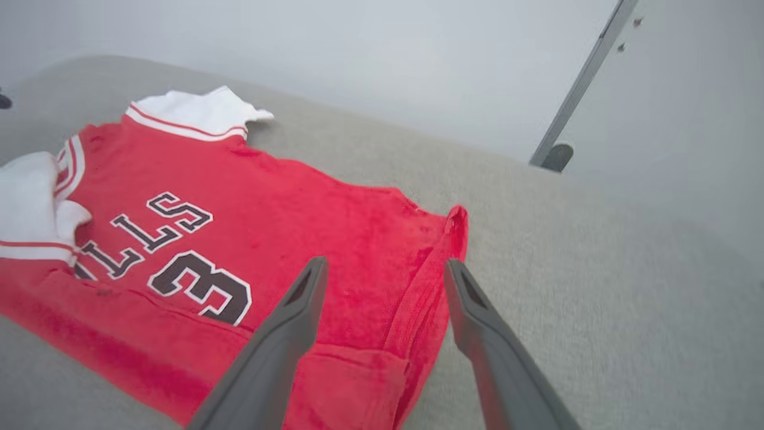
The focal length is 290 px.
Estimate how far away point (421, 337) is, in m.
0.207
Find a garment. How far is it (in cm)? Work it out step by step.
Location: (150, 291)
Endpoints: (147, 404), (273, 157)
Size in pixels = sqrt((273 - 147)^2 + (404 - 157)^2) = 277 px
Physical size: about 22.1 cm
Distance from the camera = focal length * physical size / size in pixels = 290 * 22.1 / 277 = 23.1 cm
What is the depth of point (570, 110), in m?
0.542
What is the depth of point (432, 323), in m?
0.215
